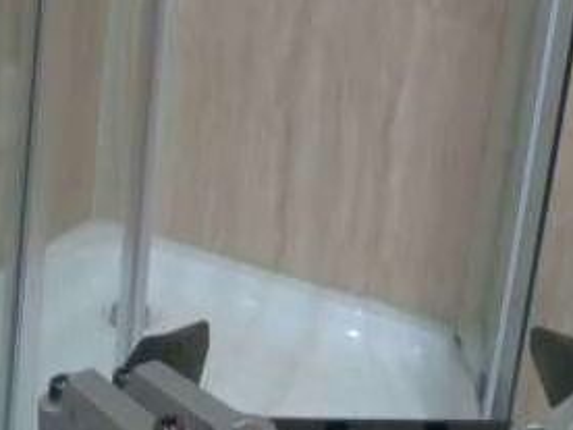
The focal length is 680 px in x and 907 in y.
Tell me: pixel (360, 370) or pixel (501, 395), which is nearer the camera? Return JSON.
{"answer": "pixel (501, 395)"}
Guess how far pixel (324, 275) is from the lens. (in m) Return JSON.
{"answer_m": 1.37}
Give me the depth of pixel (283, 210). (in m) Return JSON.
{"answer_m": 1.37}
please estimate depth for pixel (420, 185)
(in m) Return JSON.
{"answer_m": 1.31}
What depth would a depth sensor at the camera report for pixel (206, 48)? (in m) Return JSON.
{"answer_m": 1.36}
